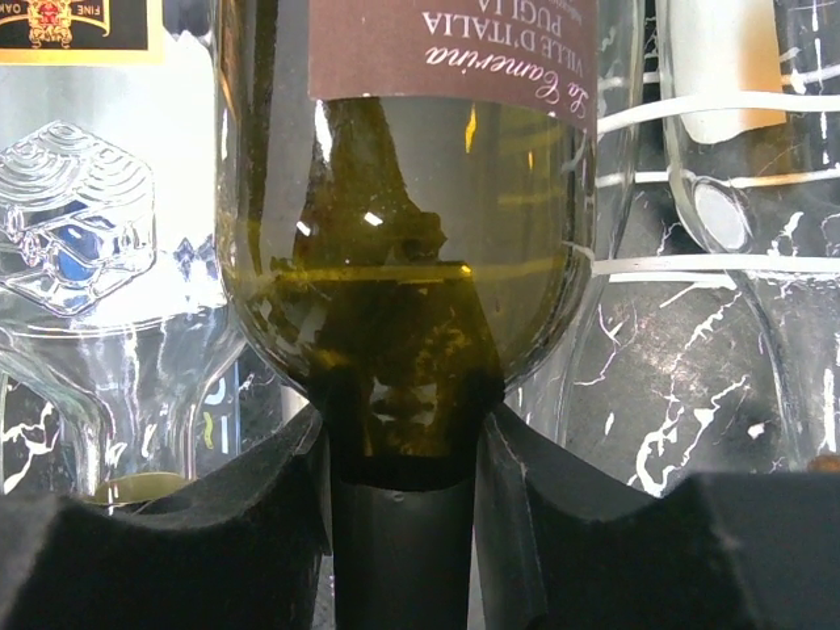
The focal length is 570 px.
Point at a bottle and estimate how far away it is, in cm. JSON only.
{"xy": [406, 252], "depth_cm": 8.6}
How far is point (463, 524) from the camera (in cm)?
11.0
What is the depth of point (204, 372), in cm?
13.8
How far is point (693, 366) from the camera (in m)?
0.244
